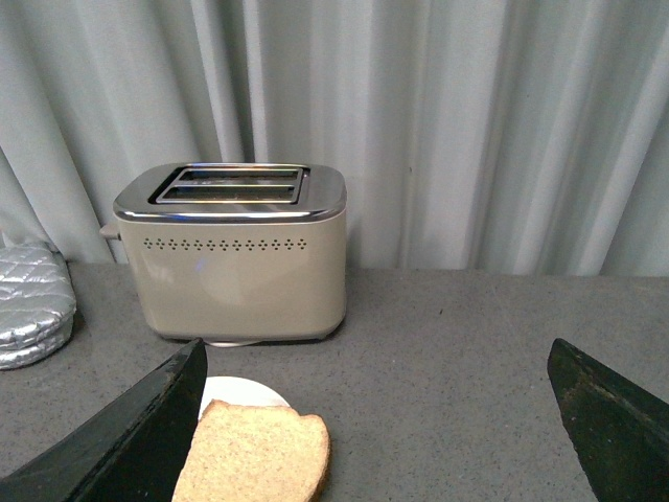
<question>The bread: how far in front of the fingers, along the direction the hand points?</question>
<answer>Close to 14.6 centimeters.</answer>
<question>What left-right and up-down translation of the end effector aligns it with the bread, leaving depth alone?</question>
<answer>Translate 7.9 centimeters left and 25.5 centimeters down.</answer>
<question>How far ahead along the tool axis is the toaster from the TCP?</question>
<answer>Estimated 29.6 centimeters.</answer>
<question>does the gripper need to shift right to line up with the toaster
Answer yes or no.</question>
<answer>No.</answer>
